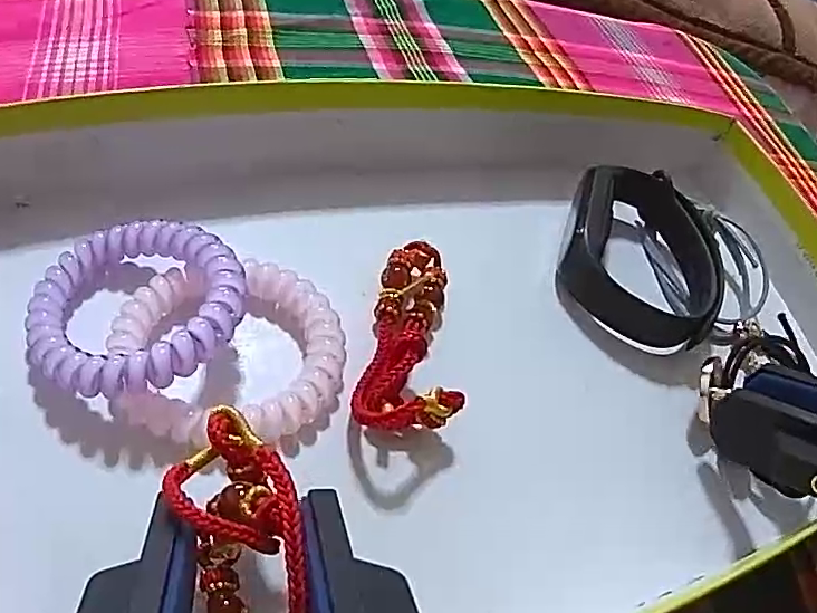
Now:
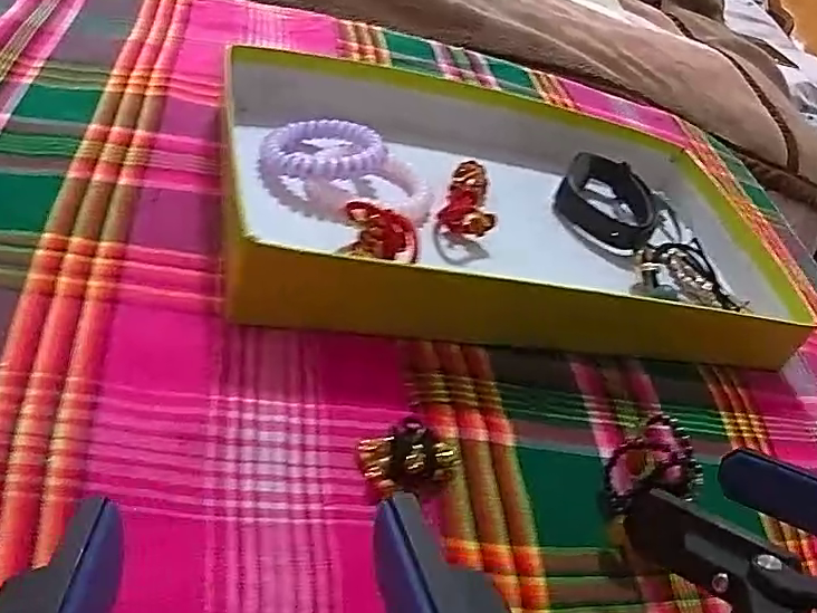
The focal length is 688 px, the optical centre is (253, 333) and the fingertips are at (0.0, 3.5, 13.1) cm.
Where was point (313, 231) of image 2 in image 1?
[110, 487]
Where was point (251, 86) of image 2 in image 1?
[22, 167]
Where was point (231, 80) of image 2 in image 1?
out of view
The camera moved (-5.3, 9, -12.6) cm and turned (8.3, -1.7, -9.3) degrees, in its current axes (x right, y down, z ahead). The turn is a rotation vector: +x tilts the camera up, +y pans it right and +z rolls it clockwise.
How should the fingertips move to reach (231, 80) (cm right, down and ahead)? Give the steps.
Match in image 1: out of view, so can't triangulate
Estimated depth ≈ 30.6 cm
Right of the camera ≈ -1.0 cm
Down from the camera ≈ -11.8 cm
From the fingertips = (right, down, depth) - fingertips = (-1.0, -11.8, 30.6) - (0.0, 3.5, 13.1) = (-1.0, -15.3, 17.5) cm
Would the fingertips close on that exact spot? no
